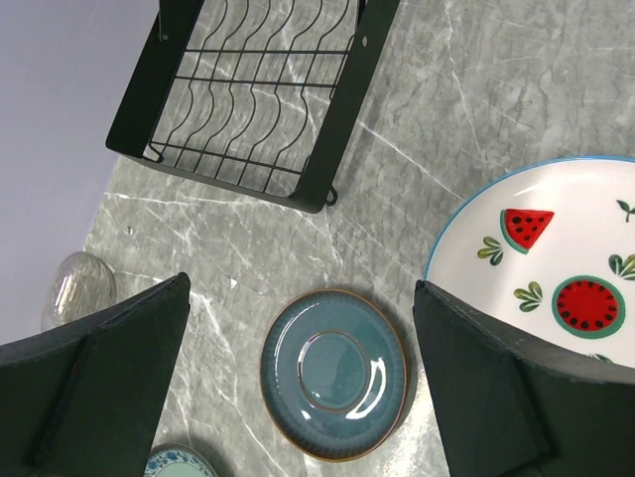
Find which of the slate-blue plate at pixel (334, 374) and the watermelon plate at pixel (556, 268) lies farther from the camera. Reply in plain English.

Ranking the slate-blue plate at pixel (334, 374) and the watermelon plate at pixel (556, 268) by depth, the farther comes out as the slate-blue plate.

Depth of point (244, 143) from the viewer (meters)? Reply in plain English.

The camera sees point (244, 143) at a depth of 0.447 meters.

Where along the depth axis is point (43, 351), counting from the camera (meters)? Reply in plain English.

Point (43, 351) has a depth from the camera of 0.078 meters.

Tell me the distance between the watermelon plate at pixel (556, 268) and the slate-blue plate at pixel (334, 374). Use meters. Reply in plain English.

The straight-line distance between the watermelon plate at pixel (556, 268) and the slate-blue plate at pixel (334, 374) is 0.193 meters.

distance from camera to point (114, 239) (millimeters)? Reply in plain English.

From the lens, point (114, 239) is about 532 millimeters away.

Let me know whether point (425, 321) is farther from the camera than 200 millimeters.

No.

